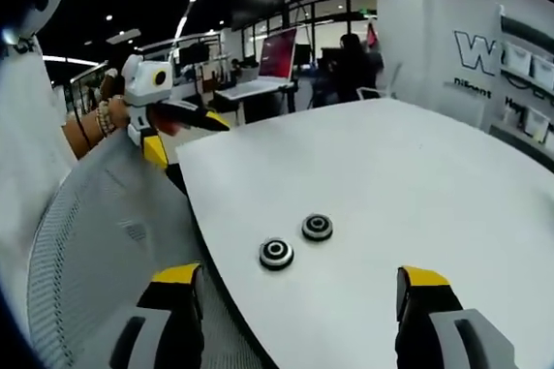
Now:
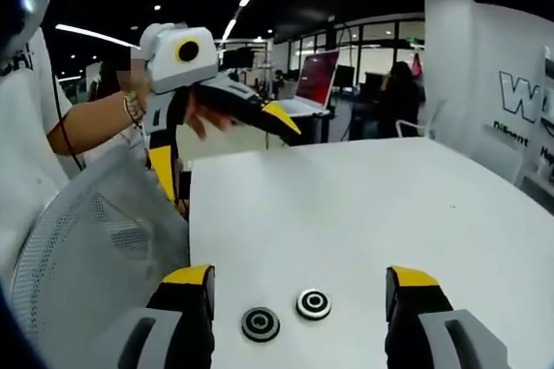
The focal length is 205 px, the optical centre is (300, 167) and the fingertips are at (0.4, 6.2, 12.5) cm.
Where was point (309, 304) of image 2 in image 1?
[313, 226]
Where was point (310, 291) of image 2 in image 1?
[312, 216]
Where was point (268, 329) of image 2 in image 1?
[284, 254]
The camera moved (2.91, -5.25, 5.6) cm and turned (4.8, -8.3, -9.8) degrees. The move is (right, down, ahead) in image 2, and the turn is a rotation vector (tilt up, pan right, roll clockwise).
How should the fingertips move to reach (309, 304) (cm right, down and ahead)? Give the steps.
Same point in image 1: (313, 226)
Lens distortion: too large to triangulate
Depth ≈ 20.0 cm
Right of the camera ≈ 1.0 cm
Down from the camera ≈ 15.9 cm
From the fingertips = (right, down, depth) - fingertips = (1.0, 15.9, 20.0) - (0.4, 6.2, 12.5) = (0.6, 9.7, 7.5) cm
Would closing now pinch that exact spot? no
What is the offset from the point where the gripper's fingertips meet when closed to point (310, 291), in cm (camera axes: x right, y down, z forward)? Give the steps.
Same point in image 1: (312, 216)
Lens distortion: too large to triangulate
Depth ≈ 21.9 cm
Right of the camera ≈ 1.2 cm
Down from the camera ≈ 15.1 cm
From the fingertips = (right, down, depth) - fingertips = (1.2, 15.1, 21.9) - (0.4, 6.2, 12.5) = (0.8, 8.9, 9.4) cm
Would closing now pinch that exact spot? no
